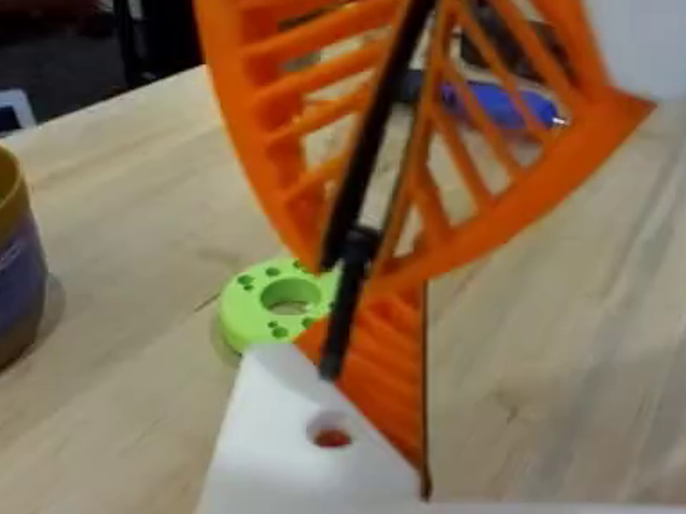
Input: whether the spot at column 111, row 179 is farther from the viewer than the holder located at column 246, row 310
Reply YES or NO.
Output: YES.
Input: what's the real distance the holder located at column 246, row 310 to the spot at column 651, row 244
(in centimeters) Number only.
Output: 33.0
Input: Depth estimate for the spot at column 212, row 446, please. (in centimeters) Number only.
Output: 35.1
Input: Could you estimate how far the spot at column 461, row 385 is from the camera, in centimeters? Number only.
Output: 38.4
